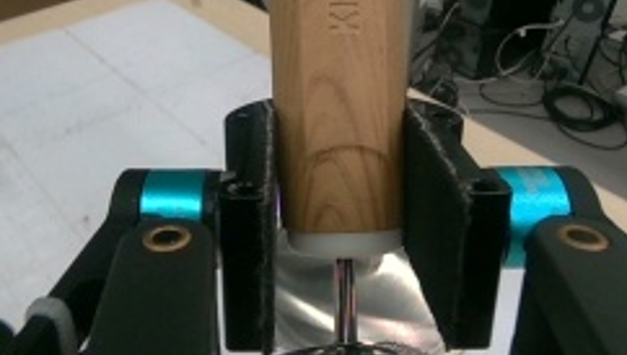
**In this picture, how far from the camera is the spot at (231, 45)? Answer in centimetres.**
approximately 59.9 centimetres

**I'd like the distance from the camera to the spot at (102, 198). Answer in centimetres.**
approximately 41.6 centimetres

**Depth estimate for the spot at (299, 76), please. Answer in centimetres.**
approximately 9.8 centimetres

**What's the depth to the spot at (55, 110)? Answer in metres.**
approximately 0.499 metres

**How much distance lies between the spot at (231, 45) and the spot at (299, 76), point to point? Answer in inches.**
approximately 20.6 inches

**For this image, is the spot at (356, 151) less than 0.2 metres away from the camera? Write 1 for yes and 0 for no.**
1

